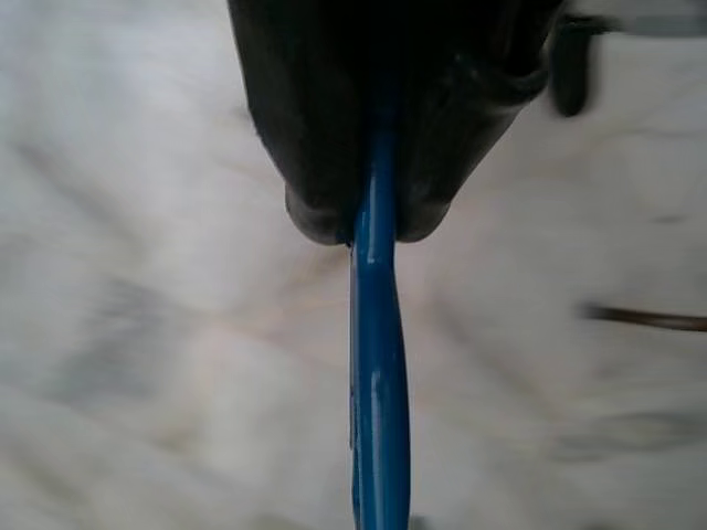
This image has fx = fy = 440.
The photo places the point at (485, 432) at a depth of 72 centimetres.
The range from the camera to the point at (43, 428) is 75 centimetres.
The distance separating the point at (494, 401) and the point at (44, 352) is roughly 75 centimetres.
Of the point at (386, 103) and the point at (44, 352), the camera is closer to the point at (386, 103).
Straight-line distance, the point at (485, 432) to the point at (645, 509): 32 centimetres.
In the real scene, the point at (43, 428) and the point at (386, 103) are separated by 92 centimetres, point to point.
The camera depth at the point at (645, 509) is 75 centimetres.
